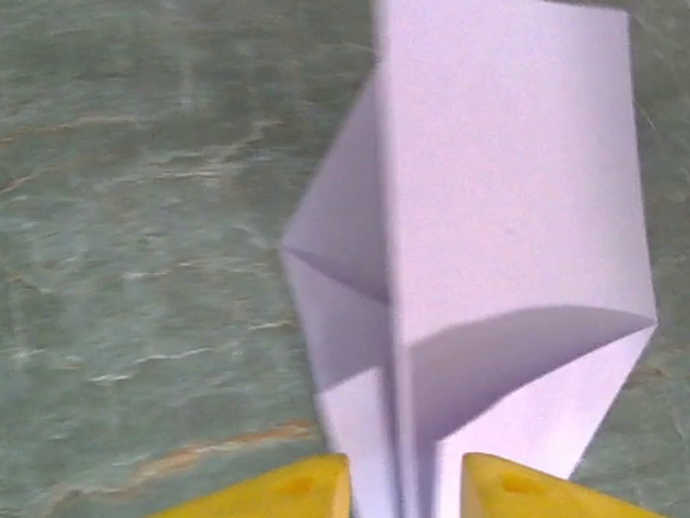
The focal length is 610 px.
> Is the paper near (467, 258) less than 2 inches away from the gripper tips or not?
no
